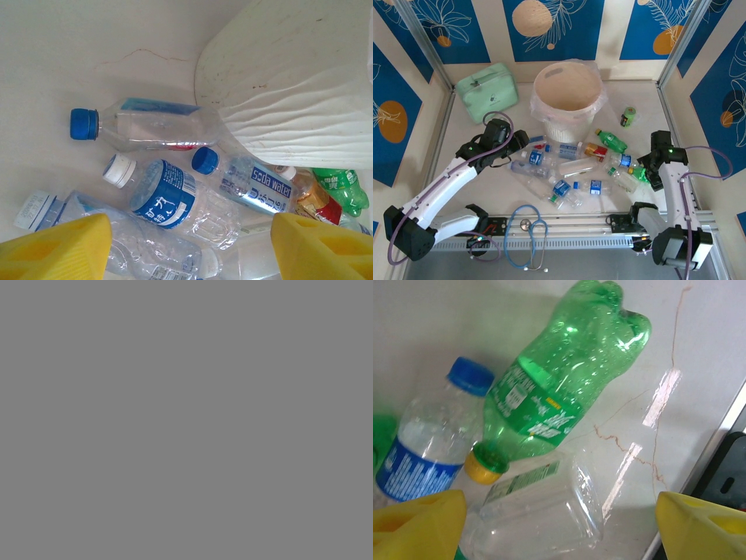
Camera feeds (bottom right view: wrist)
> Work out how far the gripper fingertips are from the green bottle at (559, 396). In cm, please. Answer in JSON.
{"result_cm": 6.1}
